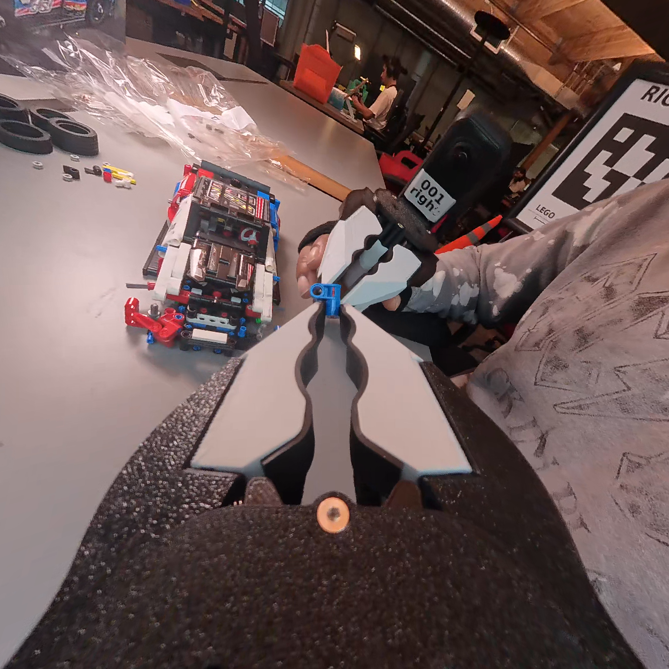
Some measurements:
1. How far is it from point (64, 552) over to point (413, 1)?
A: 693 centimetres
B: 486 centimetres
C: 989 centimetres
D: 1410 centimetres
A
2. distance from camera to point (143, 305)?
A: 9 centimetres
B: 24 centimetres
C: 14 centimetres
B
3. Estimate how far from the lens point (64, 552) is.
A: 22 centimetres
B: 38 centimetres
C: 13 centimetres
C
